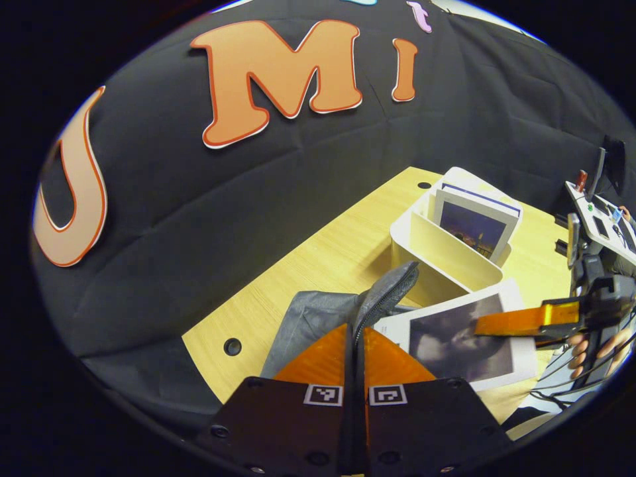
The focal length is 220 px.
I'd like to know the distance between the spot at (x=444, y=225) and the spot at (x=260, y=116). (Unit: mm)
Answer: about 427 millimeters
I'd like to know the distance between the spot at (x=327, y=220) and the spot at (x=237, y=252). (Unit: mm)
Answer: about 305 millimeters
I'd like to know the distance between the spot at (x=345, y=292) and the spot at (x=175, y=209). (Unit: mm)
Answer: about 418 millimeters
